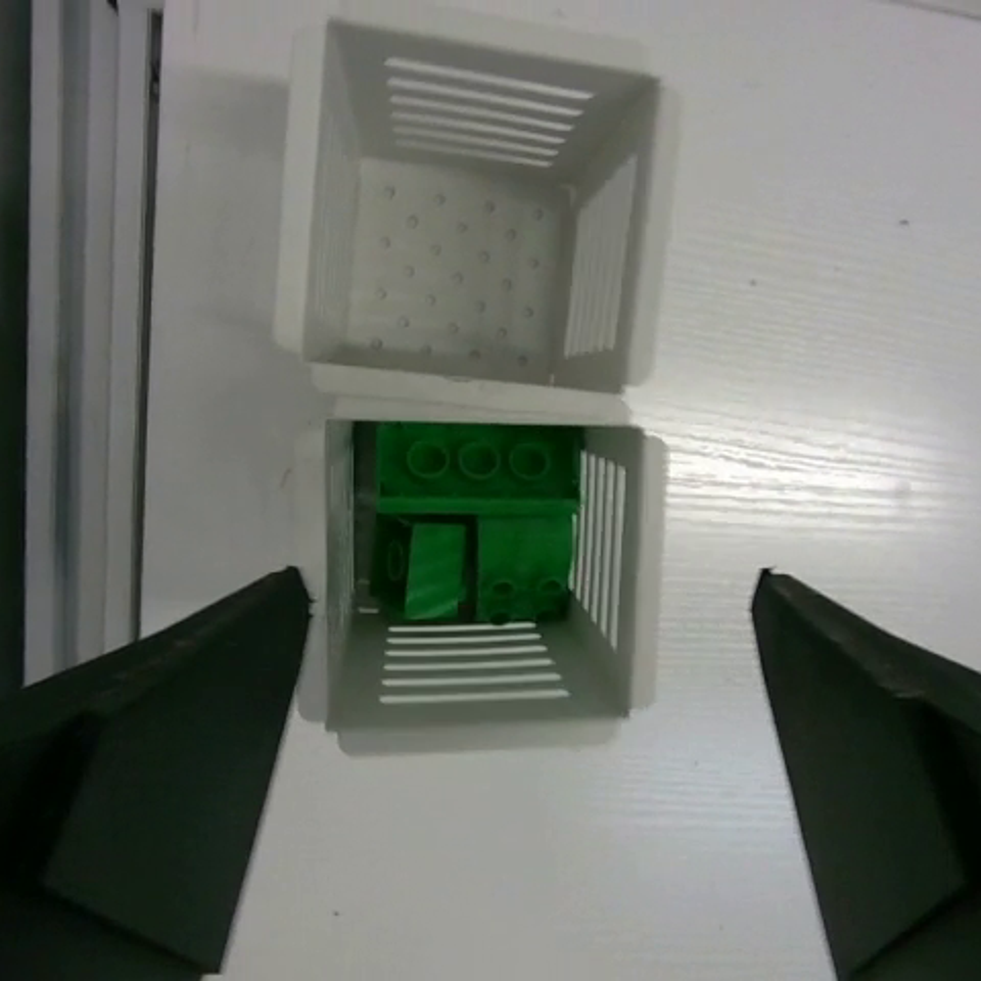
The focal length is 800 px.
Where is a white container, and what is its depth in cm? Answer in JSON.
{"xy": [481, 162], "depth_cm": 26.1}
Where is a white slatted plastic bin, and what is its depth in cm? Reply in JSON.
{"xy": [395, 689], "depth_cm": 21.2}
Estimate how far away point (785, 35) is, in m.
0.29
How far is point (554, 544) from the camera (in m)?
0.26
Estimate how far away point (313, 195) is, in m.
0.17
